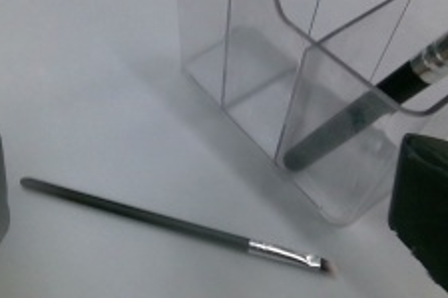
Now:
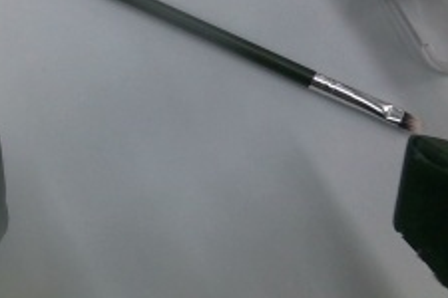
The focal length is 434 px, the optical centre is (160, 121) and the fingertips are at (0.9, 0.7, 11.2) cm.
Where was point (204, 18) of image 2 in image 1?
[159, 212]
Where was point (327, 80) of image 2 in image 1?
[260, 243]
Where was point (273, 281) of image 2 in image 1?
out of view
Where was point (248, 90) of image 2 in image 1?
[202, 262]
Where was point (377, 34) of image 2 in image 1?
[286, 205]
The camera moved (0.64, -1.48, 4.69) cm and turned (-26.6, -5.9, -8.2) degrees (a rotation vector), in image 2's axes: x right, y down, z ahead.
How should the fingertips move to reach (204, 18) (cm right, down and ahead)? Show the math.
Same point in image 1: (159, 212)
Lens distortion: small
Without the rotation = (159, 212) rotated by (26.6, 5.9, 8.2) degrees = (206, 9)
Disparity in y = 9 − 18 = -9 px, too small to triangulate
Depth by eye ≈ 15.5 cm
Right of the camera = (x − centre x) × depth ÷ focal length = (204 − 160) × 15.5 ÷ 434 = 1.6 cm
Down from the camera = (y − centre y) × depth ÷ focal length = (18 − 121) × 15.5 ÷ 434 = -3.7 cm
Offset = (right, down, depth) − fingertips = (1.6, -3.7, 15.5) − (0.9, 0.7, 11.2) = (0.7, -4.4, 4.3) cm
If I closed now, would that point be between the fingertips? no
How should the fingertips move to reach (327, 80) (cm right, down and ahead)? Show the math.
Same point in image 1: (260, 243)
Lens distortion: small
Without the rotation = (260, 243) rotated by (26.6, 5.9, 8.2) degrees = (301, 55)
Disparity in x = 301 − 327 = -26 px
Pixels from centre = 301 − 160 = 141 px
Depth = (focal length × move right − pixels from centre × move ahead) ÷ disparity = (434 × 0.64 − 141 × 4.69) ÷ (-26) = (277.76 − 661.29) ÷ (-26) = -383.53 ÷ (-26) = 14.8 cm
Right of the camera = (x − centre x) × depth ÷ focal length = (327 − 160) × 14.8 ÷ 434 = 5.7 cm
Down from the camera = (y − centre y) × depth ÷ focal length = (80 − 121) × 14.8 ÷ 434 = -1.4 cm
Offset = (right, down, depth) − fingertips = (5.7, -1.4, 14.8) − (0.9, 0.7, 11.2) = (4.8, -2.1, 3.6) cm
If I closed now, would that point be between the fingertips? no
